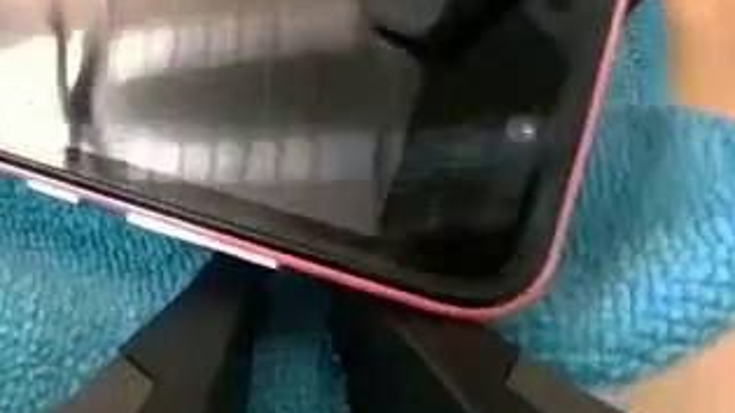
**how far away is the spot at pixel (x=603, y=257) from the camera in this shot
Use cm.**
10.5

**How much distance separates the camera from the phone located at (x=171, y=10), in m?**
0.096

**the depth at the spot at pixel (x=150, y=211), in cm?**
8.8

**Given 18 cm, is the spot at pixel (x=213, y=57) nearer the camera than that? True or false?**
True

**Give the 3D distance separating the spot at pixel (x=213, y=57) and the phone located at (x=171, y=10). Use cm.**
0.9

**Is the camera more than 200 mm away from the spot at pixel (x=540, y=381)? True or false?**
False

